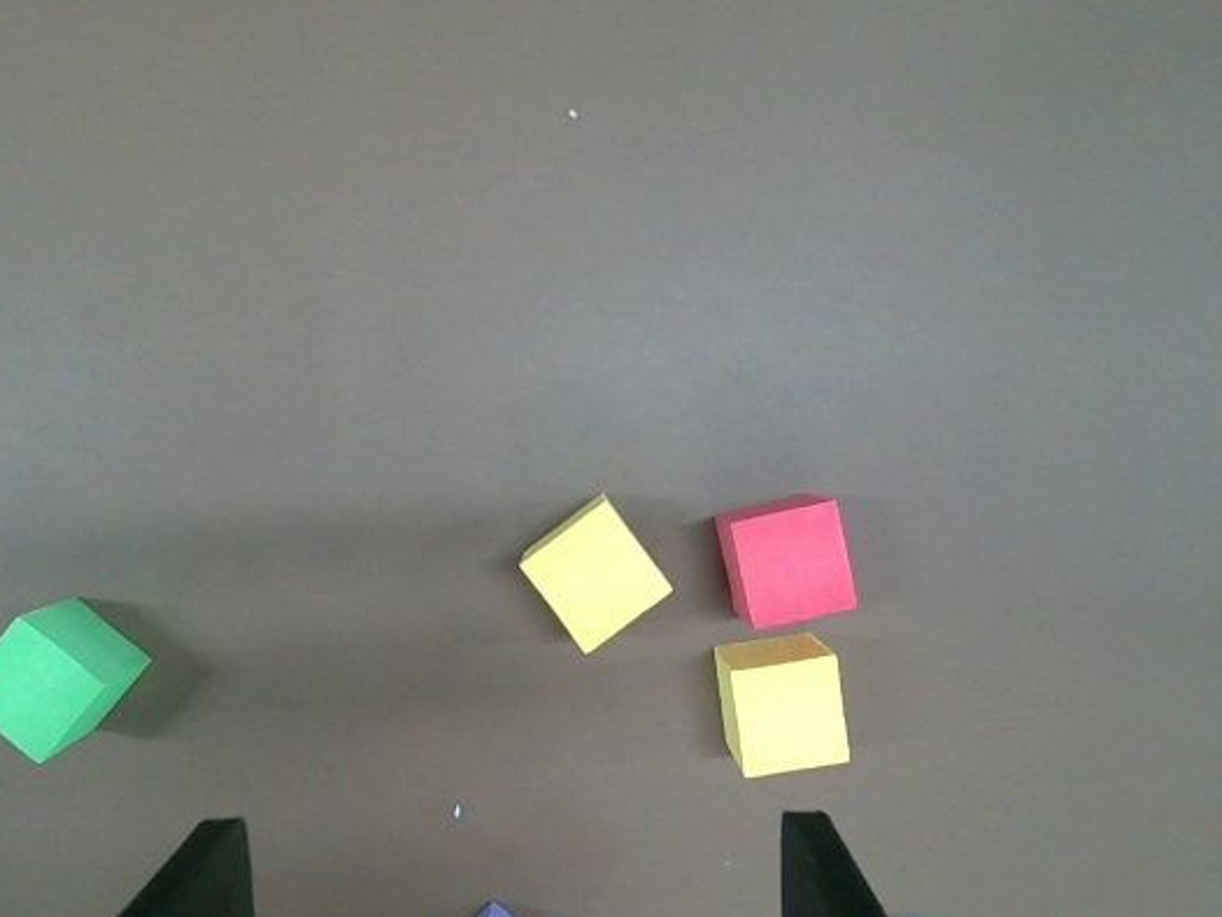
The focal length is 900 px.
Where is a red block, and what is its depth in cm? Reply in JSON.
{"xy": [785, 550], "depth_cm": 49.1}
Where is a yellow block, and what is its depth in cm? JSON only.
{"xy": [587, 566], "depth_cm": 48.9}
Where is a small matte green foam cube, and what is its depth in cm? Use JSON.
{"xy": [61, 666], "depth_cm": 49.4}
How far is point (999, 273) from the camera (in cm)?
53.8
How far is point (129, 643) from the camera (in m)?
0.55
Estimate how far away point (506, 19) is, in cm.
52.6
